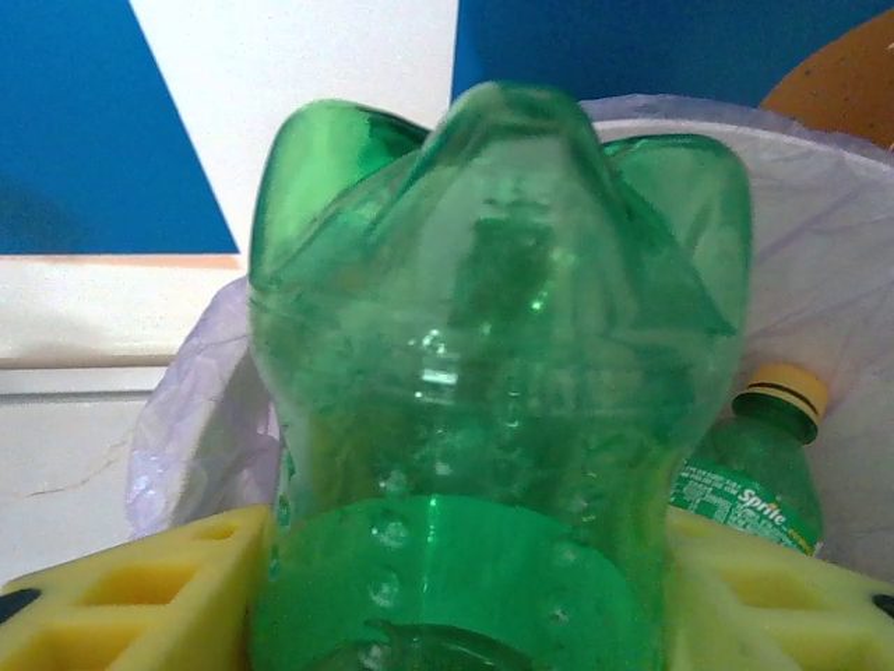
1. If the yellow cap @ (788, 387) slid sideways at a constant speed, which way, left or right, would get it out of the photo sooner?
right
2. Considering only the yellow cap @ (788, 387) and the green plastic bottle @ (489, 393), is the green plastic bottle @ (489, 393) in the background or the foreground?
the foreground
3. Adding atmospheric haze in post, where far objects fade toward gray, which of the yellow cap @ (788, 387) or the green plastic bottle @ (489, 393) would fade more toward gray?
the yellow cap
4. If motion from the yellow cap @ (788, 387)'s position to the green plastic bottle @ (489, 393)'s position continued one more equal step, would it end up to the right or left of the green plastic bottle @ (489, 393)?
left
